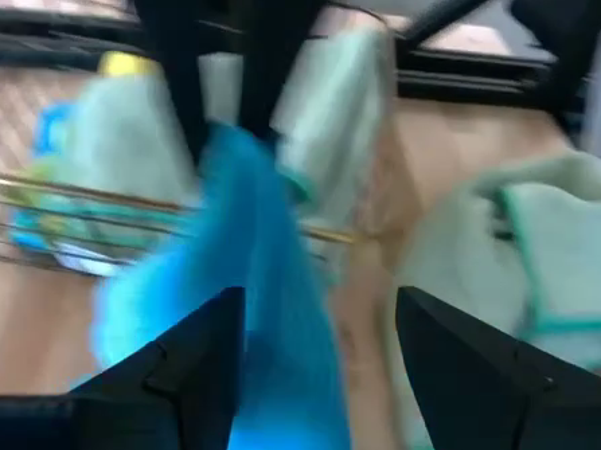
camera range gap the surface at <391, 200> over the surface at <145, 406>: 32.5 cm.
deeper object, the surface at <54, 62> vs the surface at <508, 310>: The surface at <54, 62>.
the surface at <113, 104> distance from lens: 28.3 cm.
